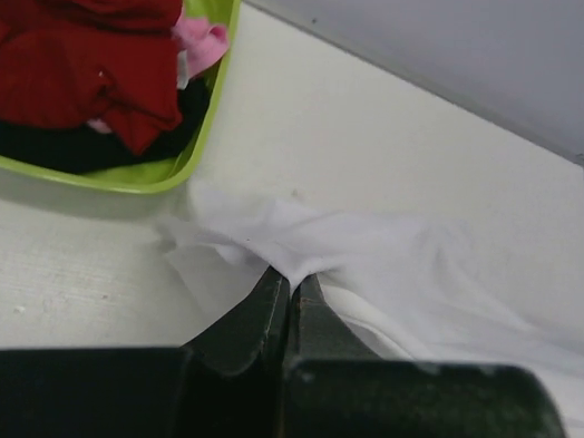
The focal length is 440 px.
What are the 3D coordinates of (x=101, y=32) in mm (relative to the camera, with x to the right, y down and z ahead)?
(-171, -168, 399)

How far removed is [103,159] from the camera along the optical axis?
44.2 cm

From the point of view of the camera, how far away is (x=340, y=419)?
3.0cm

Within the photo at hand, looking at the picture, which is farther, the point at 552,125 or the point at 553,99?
the point at 552,125

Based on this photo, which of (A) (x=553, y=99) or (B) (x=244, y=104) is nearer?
(B) (x=244, y=104)

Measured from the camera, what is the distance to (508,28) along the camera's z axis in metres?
0.62

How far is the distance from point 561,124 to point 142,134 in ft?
2.49

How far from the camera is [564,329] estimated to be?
0.71m

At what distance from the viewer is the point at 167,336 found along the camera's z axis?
0.45m

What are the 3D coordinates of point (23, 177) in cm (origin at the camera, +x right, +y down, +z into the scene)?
(-26.5, -4.1, 44.1)

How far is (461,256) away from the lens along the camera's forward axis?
0.65 m

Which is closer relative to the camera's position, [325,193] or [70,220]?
[70,220]

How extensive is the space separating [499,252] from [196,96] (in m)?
0.53

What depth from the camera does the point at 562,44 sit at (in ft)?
2.06

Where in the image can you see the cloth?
[400, 273]

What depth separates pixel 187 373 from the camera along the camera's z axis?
3.7cm

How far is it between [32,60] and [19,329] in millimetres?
240

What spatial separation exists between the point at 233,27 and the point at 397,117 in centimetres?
30.5
